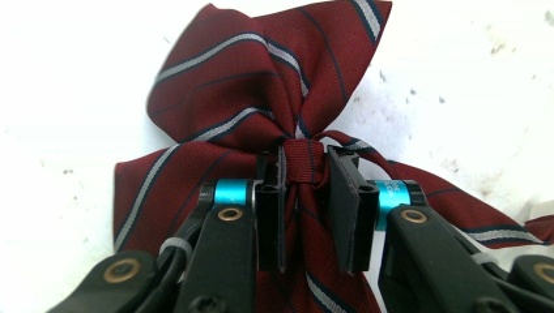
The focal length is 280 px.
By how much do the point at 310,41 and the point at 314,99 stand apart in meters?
0.022

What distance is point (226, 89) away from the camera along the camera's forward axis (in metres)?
0.098

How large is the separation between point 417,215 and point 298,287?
4.1 cm

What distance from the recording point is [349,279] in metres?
0.079

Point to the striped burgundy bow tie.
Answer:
(261,84)

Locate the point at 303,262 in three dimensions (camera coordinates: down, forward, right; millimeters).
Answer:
(33, 87, 8)

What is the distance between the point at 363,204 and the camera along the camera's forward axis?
71 millimetres

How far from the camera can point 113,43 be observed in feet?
0.514

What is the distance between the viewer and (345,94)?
0.319 ft

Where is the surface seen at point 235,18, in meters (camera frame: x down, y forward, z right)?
(-0.051, 0.104, -0.015)

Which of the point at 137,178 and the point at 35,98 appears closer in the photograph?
the point at 137,178

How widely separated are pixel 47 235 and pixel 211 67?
0.378 ft

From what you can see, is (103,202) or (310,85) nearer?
(310,85)

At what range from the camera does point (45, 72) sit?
155 mm

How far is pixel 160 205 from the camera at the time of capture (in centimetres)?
10.0

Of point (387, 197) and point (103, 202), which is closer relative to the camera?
point (387, 197)

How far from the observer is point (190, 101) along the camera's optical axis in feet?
0.333

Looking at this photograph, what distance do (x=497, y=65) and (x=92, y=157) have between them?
0.207 m
